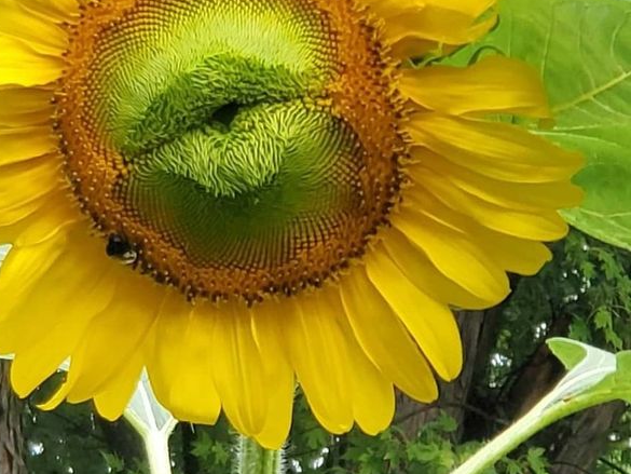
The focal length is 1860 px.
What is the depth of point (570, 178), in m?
0.713
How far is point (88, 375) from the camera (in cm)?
75.9
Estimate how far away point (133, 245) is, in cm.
76.8
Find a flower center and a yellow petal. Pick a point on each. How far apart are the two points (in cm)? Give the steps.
Flower center: at (230, 120), depth ≈ 72.5 cm
Yellow petal: at (494, 148), depth ≈ 71.4 cm
Offset across the image ≈ 10.2 cm
Depth offset = 72.5 − 71.4 = 1.1 cm
Total distance = √(offset across the image² + depth offset²) = √(10.2² + 1.1²) = 10.3 cm
